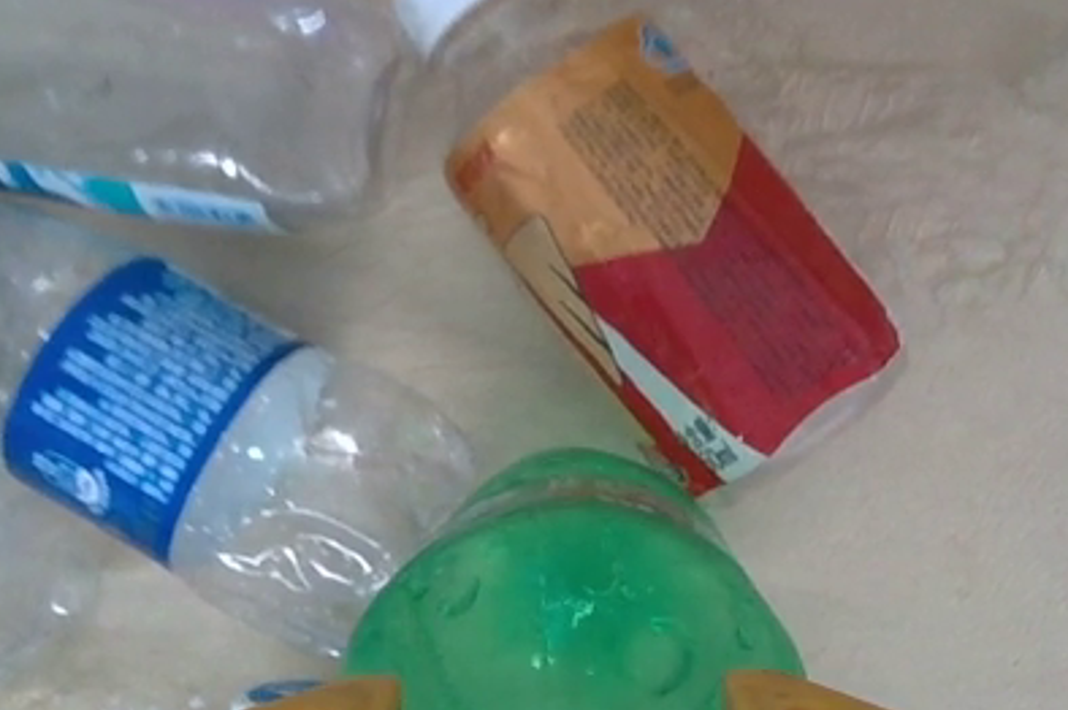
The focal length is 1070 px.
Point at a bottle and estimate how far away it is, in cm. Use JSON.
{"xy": [272, 467], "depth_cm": 20.8}
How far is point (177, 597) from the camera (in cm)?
26.1
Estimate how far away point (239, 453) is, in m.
0.207
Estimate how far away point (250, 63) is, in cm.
22.4
